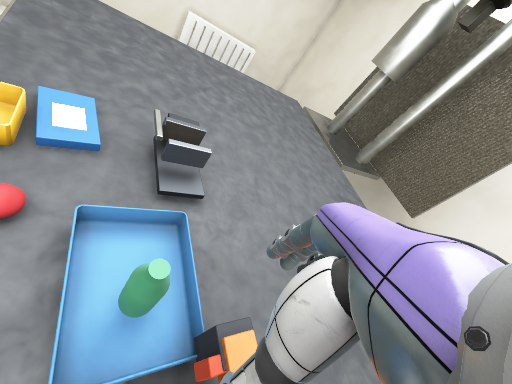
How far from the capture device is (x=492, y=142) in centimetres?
103.4

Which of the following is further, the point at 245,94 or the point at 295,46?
the point at 295,46

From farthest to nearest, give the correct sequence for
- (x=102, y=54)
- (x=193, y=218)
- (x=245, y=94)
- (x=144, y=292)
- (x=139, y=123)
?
1. (x=245, y=94)
2. (x=102, y=54)
3. (x=139, y=123)
4. (x=193, y=218)
5. (x=144, y=292)

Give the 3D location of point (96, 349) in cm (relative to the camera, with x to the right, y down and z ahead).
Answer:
(-19.1, 18.8, 28.3)

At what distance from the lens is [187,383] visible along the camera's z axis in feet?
1.035

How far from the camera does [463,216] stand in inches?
54.23

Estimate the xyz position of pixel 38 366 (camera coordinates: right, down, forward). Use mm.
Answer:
(-234, 188, 254)

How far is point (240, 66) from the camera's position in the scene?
2452 mm

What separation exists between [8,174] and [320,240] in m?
0.464

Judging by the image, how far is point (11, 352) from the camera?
0.250m

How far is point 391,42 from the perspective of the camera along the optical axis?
1138 millimetres

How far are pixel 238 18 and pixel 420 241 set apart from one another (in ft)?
8.711

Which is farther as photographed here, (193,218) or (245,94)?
(245,94)

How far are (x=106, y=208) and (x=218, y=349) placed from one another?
0.826 feet

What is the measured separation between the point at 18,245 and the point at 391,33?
244.4 cm

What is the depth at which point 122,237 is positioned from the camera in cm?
37.7

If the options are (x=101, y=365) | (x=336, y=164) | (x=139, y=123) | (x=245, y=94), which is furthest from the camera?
(x=336, y=164)

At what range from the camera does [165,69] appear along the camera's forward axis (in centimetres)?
78.5

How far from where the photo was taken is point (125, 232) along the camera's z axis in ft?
1.263

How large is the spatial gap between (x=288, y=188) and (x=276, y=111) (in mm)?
513

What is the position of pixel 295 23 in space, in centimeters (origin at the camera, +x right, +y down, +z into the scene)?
(39.2, -167.2, 234.4)

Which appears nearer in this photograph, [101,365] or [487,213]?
[101,365]

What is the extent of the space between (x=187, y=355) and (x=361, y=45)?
8.189 feet
